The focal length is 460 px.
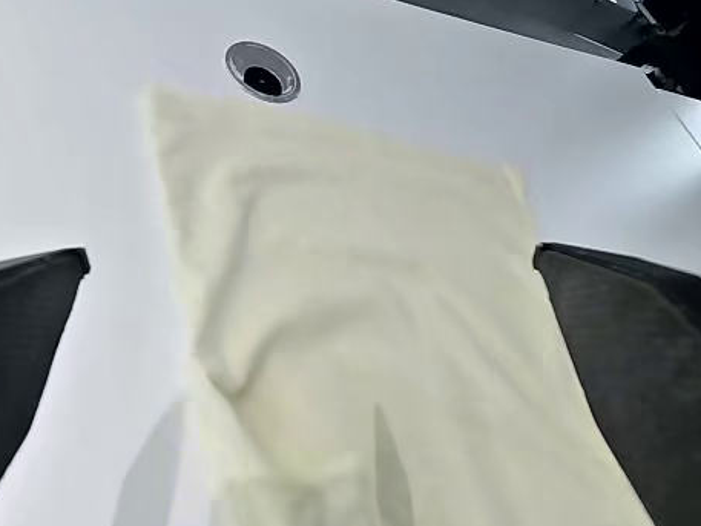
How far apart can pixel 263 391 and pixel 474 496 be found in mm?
134

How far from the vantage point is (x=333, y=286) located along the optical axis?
0.297 meters

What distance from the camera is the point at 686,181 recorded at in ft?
2.124

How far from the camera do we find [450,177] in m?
0.408

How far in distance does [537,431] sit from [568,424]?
0.103ft

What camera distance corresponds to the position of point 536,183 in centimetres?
46.6

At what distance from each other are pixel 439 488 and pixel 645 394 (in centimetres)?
21.9

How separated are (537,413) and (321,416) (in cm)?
15.9

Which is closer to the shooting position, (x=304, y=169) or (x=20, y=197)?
(x=20, y=197)

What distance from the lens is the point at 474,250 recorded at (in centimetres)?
37.6

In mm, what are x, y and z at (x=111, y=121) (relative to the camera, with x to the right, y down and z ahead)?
(-148, -87, 283)

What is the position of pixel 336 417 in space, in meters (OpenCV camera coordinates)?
(-0.008, 0.084, 0.255)

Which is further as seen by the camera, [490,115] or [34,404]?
[490,115]

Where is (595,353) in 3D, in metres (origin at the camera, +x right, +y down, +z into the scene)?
(0.042, 0.015, 0.080)

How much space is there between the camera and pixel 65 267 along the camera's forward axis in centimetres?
9.2

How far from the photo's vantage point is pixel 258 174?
0.313m

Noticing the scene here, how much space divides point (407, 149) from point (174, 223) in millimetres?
212

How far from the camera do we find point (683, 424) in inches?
2.41

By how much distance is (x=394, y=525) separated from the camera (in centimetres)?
23.9

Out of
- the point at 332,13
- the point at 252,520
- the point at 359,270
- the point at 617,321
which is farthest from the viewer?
the point at 332,13

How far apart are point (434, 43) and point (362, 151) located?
21.0 centimetres

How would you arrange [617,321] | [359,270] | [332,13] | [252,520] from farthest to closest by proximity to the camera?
1. [332,13]
2. [359,270]
3. [252,520]
4. [617,321]

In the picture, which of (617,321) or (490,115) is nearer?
(617,321)
